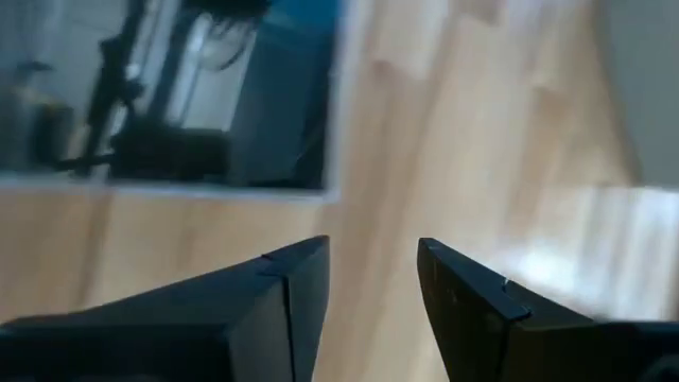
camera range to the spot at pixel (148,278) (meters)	0.14
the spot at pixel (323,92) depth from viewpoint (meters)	0.17
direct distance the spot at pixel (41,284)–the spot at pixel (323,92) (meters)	0.14
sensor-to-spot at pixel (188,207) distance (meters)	0.15
